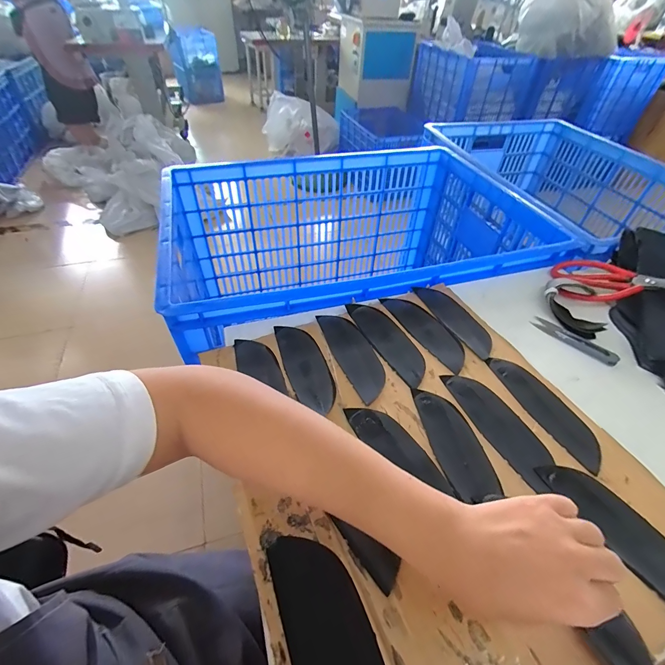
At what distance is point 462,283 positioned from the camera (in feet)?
1.75

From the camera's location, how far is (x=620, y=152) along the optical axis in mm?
935

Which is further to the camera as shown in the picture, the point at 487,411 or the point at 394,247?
the point at 394,247

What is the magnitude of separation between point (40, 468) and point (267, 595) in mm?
178

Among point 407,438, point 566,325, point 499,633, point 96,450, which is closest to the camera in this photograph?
point 96,450

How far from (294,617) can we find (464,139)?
1215mm

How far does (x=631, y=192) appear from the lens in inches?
36.80

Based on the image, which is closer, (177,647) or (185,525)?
(177,647)

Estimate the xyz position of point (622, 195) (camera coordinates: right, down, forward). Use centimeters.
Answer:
(79.4, -37.6, 95.7)

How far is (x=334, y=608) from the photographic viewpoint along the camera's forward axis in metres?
0.46

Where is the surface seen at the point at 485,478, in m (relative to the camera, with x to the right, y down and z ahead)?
(0.138, 0.133, 0.317)

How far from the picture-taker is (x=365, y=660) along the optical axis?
0.42 meters

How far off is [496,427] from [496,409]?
0.88 inches

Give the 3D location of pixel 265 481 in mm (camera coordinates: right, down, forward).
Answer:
(-46, 102, 239)

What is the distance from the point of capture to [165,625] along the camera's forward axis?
0.36 metres

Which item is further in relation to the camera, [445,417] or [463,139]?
[463,139]

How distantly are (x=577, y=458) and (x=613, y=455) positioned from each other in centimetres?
3.9

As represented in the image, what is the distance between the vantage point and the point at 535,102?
2.17 m

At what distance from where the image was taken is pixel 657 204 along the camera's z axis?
0.88 meters

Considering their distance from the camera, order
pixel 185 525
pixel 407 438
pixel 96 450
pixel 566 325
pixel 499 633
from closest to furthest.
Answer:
pixel 96 450, pixel 499 633, pixel 407 438, pixel 566 325, pixel 185 525

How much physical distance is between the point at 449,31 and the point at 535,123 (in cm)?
155.0

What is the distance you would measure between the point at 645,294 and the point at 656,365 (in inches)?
5.09

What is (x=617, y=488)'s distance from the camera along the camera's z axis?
0.31 metres
